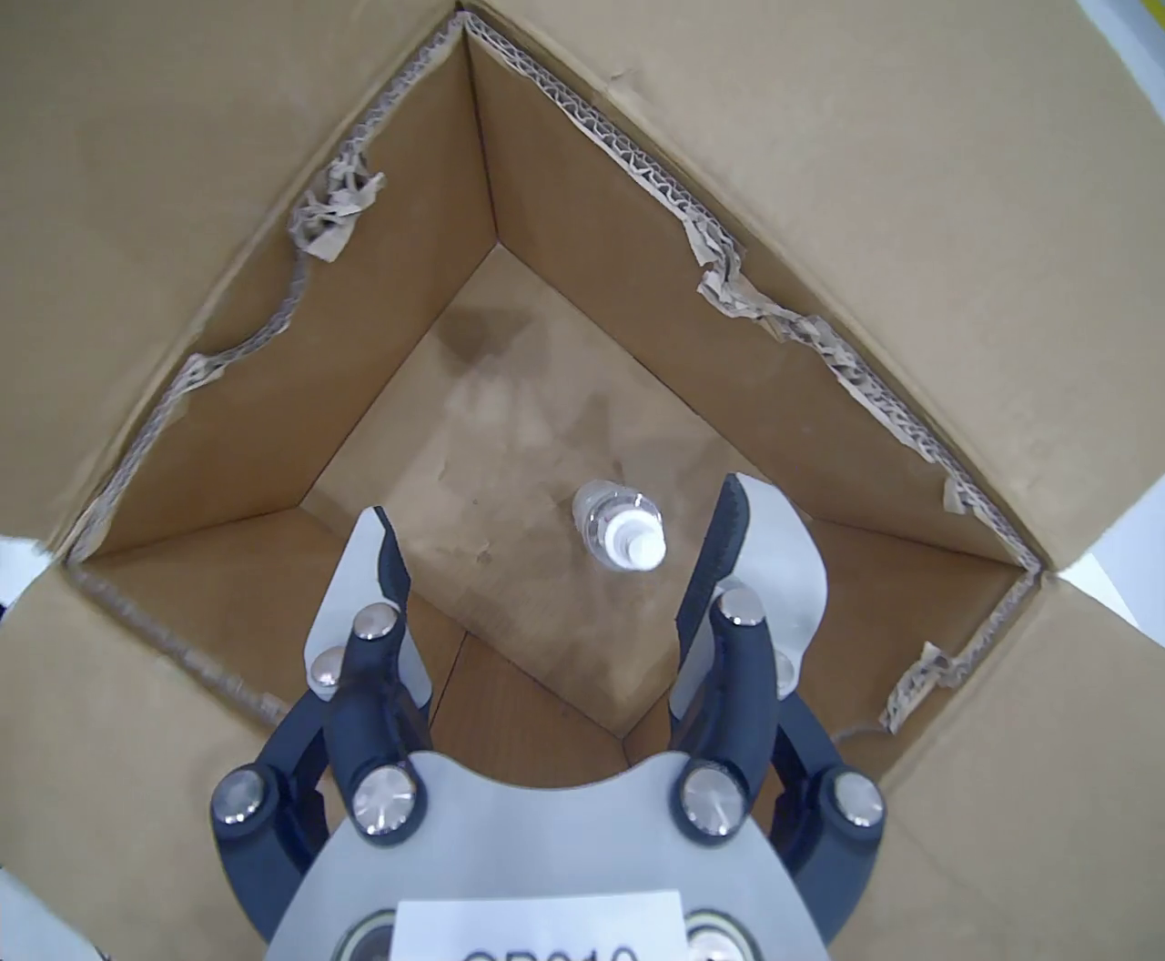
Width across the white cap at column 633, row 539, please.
2.6cm

